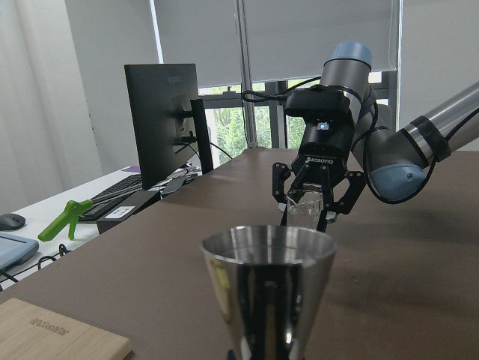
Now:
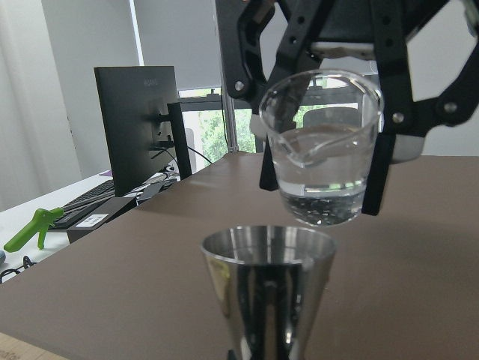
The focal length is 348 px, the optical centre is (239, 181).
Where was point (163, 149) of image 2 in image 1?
[186, 144]
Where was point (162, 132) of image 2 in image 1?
[185, 128]
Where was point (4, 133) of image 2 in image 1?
[28, 130]
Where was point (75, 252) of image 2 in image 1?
[108, 240]
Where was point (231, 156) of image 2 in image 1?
[251, 151]
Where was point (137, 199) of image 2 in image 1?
[160, 192]
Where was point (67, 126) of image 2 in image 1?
[89, 123]
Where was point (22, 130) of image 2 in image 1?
[45, 127]
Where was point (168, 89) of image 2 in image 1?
[190, 86]
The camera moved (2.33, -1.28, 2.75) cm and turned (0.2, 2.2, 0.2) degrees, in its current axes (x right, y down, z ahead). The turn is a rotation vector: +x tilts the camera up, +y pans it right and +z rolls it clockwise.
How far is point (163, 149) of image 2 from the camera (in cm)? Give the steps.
Same point in image 1: (186, 144)
Lens distortion: small
Corrected for the turn = (186, 144) rotated by (-0.2, -2.2, -0.2) degrees = (172, 145)
Shift in x = 172 - 163 = 9 px, too small to triangulate
Depth by eye ~ 112.8 cm
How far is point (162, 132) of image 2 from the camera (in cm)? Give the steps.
Same point in image 1: (185, 128)
Lens distortion: small
Corrected for the turn = (185, 128) rotated by (-0.2, -2.2, -0.2) degrees = (171, 129)
Shift in x = 171 - 162 = 9 px, too small to triangulate
Depth by eye ~ 114.4 cm
